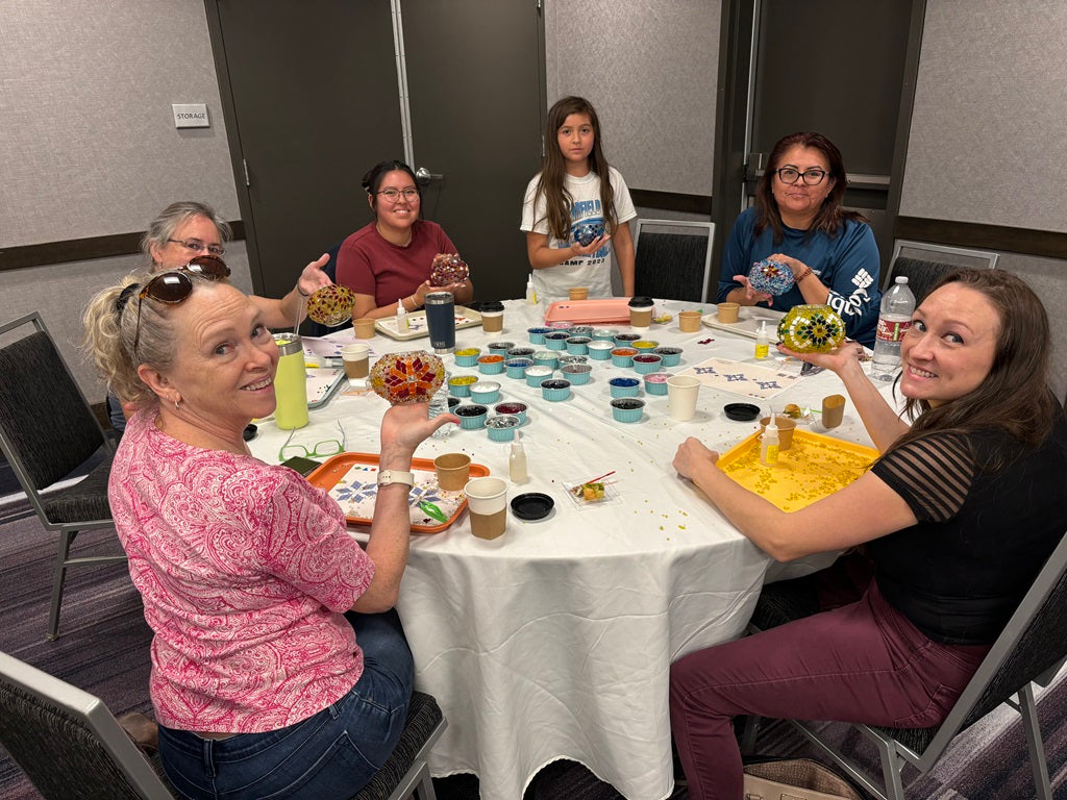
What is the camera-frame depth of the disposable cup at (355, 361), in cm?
220.9
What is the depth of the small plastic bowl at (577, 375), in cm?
212.7
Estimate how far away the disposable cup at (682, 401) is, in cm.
181.5
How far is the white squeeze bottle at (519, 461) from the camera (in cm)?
153.2
